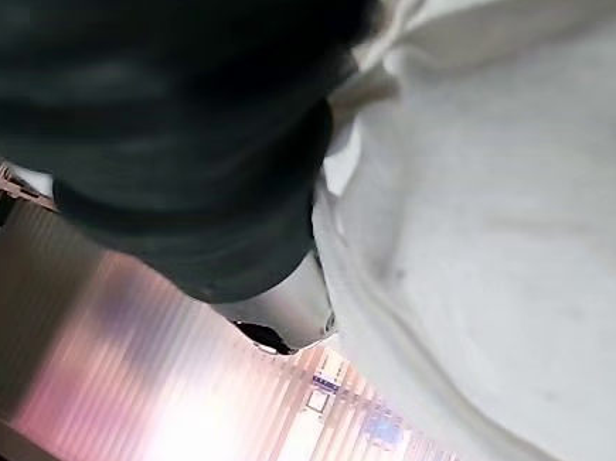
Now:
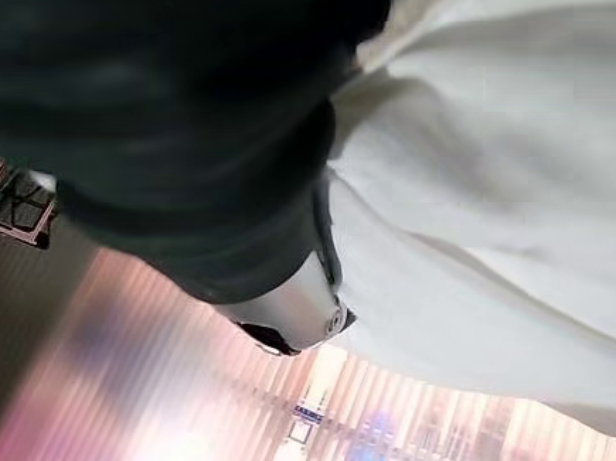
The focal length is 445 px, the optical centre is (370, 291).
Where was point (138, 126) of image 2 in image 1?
moved
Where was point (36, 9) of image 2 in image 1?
on the gripper
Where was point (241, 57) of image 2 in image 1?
moved
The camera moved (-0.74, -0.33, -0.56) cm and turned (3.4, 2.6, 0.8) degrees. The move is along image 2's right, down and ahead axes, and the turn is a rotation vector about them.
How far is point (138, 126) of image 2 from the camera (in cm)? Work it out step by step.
In image 1: it moved, so can't triangulate
Depth by eye ~ 12.7 cm
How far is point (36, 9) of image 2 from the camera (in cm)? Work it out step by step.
In image 1: it moves with the camera, so can't triangulate
Depth by eye ~ 10.6 cm
